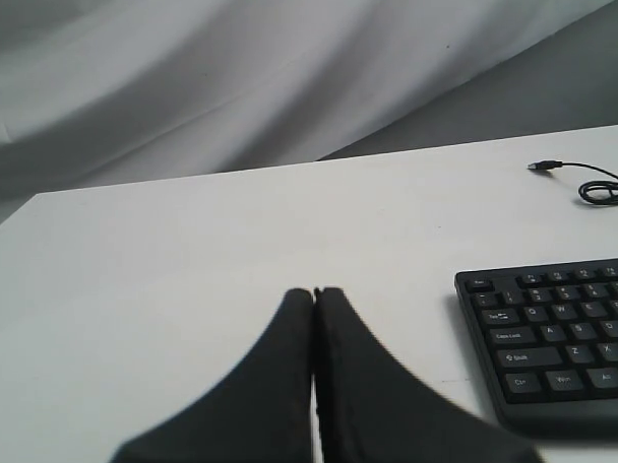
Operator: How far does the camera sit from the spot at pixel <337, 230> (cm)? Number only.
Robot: 52
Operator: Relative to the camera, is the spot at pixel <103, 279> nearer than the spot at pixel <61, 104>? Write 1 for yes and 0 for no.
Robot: 1
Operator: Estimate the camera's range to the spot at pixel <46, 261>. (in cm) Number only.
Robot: 55
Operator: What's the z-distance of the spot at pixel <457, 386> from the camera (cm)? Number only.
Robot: 34
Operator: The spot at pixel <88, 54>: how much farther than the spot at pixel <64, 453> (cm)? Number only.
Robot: 50
